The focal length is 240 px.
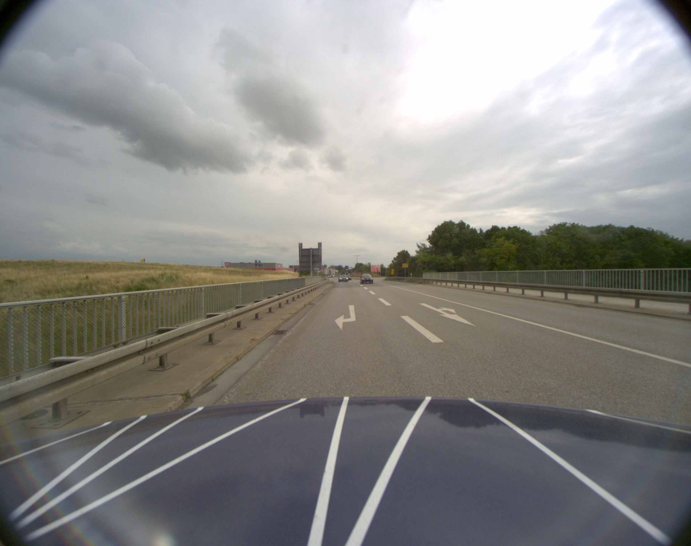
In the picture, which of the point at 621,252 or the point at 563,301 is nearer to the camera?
the point at 563,301

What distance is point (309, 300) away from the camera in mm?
14394

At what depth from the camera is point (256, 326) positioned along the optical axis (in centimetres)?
733

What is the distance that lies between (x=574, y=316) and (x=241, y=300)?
36.1ft

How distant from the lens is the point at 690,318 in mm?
6789

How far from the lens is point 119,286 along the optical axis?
33730mm

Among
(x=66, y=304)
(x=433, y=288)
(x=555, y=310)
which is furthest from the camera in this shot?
(x=66, y=304)

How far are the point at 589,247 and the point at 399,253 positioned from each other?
130 ft

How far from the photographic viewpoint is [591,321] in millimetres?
7050

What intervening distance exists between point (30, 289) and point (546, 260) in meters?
72.5

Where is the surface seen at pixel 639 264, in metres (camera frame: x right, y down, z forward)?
(46.07, -1.84, 38.26)

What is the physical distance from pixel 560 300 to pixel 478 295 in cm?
400

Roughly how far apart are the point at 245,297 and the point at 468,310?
335 inches

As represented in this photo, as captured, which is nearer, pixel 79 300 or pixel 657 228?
pixel 79 300

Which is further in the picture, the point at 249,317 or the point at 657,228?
the point at 657,228

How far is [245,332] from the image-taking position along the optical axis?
21.9 ft

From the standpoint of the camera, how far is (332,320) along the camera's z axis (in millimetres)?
8745

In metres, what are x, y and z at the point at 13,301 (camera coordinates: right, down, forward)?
(-39.44, 3.08, 28.69)

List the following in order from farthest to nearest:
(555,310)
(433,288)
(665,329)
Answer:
1. (433,288)
2. (555,310)
3. (665,329)

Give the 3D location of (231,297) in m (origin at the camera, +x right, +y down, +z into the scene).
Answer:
(-3.78, 0.71, 7.98)

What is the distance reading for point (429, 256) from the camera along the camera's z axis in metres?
46.9

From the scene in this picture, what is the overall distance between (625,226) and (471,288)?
49.7 metres

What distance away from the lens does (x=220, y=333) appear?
188 inches
